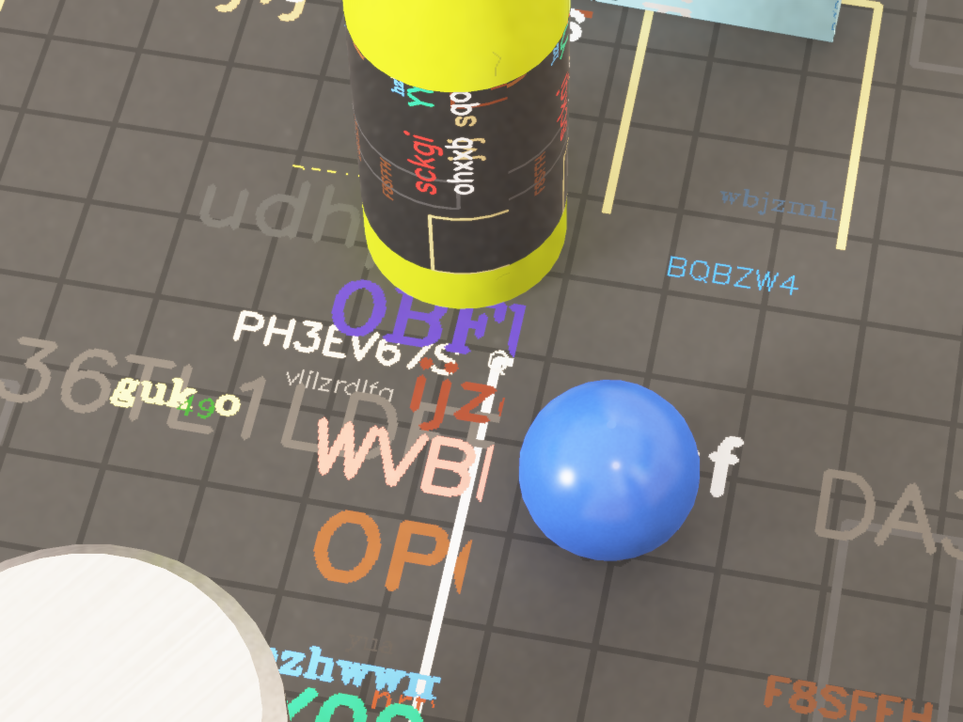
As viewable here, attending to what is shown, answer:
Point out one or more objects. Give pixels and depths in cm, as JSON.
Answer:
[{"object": "ball", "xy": [609, 470], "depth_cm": 56.9}]

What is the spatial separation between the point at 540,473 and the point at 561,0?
10.1cm

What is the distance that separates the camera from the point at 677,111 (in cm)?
66.5

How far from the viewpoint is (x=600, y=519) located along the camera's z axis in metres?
0.572

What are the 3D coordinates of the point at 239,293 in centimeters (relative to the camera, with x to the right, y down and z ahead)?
(-5.8, -1.6, 63.9)

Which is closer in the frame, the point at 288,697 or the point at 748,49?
the point at 288,697

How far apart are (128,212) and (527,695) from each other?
0.528ft

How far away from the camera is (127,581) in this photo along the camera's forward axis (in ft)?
1.560

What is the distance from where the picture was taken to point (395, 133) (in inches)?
22.96

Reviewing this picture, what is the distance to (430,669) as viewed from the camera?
0.586m

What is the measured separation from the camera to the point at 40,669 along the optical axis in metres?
0.467

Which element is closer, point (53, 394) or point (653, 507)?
point (653, 507)

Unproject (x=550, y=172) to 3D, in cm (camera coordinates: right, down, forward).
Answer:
(1.6, -4.3, 60.7)

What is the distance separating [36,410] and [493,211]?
0.384 feet

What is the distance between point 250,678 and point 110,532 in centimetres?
14.8

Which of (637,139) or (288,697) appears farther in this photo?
(637,139)

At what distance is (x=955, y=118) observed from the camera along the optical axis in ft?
2.174

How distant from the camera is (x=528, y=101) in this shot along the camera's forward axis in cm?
57.5
